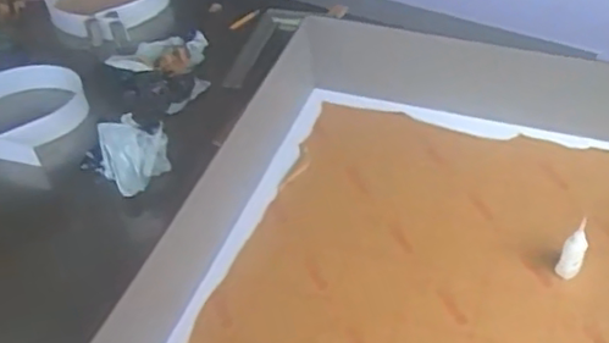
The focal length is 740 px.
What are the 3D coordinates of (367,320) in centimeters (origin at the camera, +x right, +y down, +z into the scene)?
(8.5, 19.8, 96.9)

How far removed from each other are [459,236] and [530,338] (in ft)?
0.645

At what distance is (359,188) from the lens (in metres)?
1.149

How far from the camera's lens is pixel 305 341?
0.937 metres

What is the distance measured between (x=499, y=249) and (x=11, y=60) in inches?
33.89

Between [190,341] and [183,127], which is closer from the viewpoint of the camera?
[190,341]

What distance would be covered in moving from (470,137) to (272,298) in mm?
448

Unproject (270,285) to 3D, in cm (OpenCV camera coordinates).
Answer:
(-4.6, 15.5, 100.5)

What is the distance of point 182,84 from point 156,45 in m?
0.116

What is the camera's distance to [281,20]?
1.453 meters

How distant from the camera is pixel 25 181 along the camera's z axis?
3.892 ft

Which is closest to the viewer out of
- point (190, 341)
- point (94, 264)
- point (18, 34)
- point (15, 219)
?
point (190, 341)

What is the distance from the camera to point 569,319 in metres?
0.949

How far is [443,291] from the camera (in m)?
1.010

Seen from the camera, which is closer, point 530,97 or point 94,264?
point 94,264

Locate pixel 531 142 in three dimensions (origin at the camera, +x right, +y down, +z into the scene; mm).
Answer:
(370, -48, 1186)

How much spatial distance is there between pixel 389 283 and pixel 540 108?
409 mm

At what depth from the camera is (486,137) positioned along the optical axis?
1.203m

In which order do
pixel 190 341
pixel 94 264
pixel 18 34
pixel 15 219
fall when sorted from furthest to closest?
pixel 18 34, pixel 15 219, pixel 94 264, pixel 190 341

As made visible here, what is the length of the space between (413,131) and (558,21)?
1.288 metres

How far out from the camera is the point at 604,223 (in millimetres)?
1051

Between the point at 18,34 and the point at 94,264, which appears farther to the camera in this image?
the point at 18,34

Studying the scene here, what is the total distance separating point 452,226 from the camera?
1089mm
